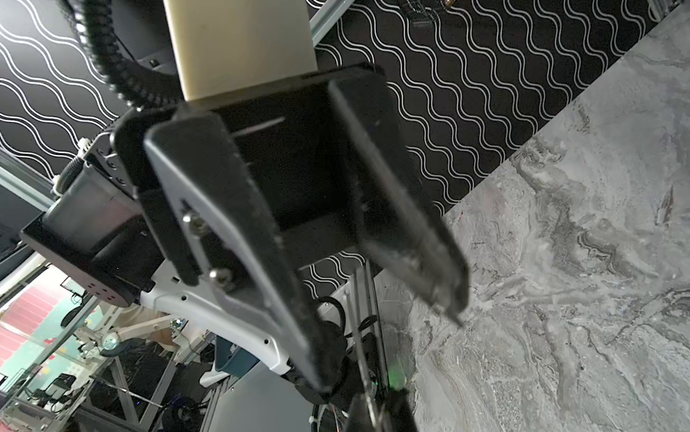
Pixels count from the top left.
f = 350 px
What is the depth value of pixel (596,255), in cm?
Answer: ~38.7cm
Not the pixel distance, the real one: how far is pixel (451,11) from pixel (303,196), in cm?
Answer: ~58.4cm
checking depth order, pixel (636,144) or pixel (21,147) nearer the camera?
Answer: pixel (636,144)
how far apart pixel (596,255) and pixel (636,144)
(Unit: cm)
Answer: ~16.9cm
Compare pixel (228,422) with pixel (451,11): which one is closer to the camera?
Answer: pixel (451,11)
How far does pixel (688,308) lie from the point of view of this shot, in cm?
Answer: ~29.0cm
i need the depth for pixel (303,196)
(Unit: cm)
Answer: ~14.4cm
